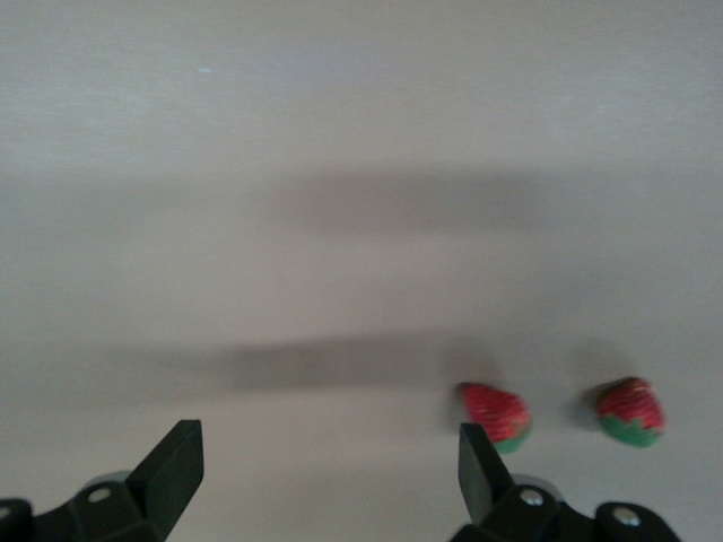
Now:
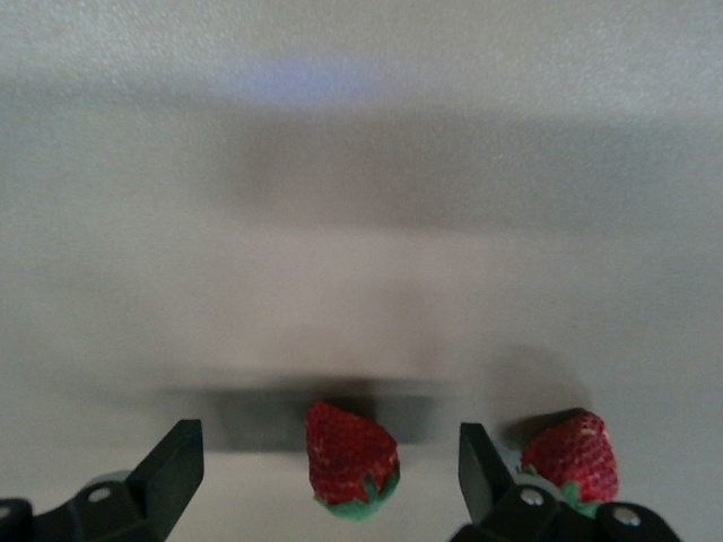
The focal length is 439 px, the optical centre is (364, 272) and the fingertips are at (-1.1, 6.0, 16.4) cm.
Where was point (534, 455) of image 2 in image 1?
[607, 406]
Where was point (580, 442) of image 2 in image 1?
[635, 395]
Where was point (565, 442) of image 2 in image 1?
[627, 395]
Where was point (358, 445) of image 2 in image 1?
[505, 405]
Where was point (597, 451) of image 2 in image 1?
[648, 399]
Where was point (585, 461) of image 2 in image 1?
[642, 405]
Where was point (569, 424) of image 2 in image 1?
[626, 385]
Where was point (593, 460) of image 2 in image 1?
[647, 404]
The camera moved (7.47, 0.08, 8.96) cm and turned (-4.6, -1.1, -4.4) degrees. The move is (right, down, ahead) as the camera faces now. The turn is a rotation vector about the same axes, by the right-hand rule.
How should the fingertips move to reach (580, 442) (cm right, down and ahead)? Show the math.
Match in image 1: (635, 395)
Lens distortion: small
With the camera's turn undone = (635, 395) rotated by (4.6, 1.1, 4.4) degrees = (632, 379)
Parallax in y = 379 - 442 = -63 px
Pixels from centre = 379 - 272 = 107 px
Depth = (focal length * move down - pixels from centre * move ahead) / parallax = (439 * 0.08 - 107 * 8.96) / (-63) = (35.12 - 958.72) / (-63) = -923.6 / (-63) = 14.7 cm
Right of the camera = (x - centre x) * depth / focal length = (580 - 364) * 14.7 / 439 = 7.2 cm
Down from the camera = (y - centre y) * depth / focal length = (442 - 272) * 14.7 / 439 = 5.7 cm
Offset = (right, down, depth) - fingertips = (7.2, 5.7, 14.7) - (-1.1, 6.0, 16.4) = (8.3, -0.3, -1.7) cm
Between the fingers? no
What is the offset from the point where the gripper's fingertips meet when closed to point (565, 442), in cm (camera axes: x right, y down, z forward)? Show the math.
Match in image 1: (627, 395)
Lens distortion: small
With the camera's turn undone = (627, 395) rotated by (4.6, 1.1, 4.4) degrees = (624, 379)
Parallax in y = 379 - 442 = -63 px
Pixels from centre = 379 - 272 = 107 px
Depth = (focal length * move down - pixels from centre * move ahead) / parallax = (439 * 0.08 - 107 * 8.96) / (-63) = (35.12 - 958.72) / (-63) = -923.6 / (-63) = 14.7 cm
Right of the camera = (x - centre x) * depth / focal length = (565 - 364) * 14.7 / 439 = 6.7 cm
Down from the camera = (y - centre y) * depth / focal length = (442 - 272) * 14.7 / 439 = 5.7 cm
Offset = (right, down, depth) - fingertips = (6.7, 5.7, 14.7) - (-1.1, 6.0, 16.4) = (7.8, -0.3, -1.7) cm
Between the fingers? no
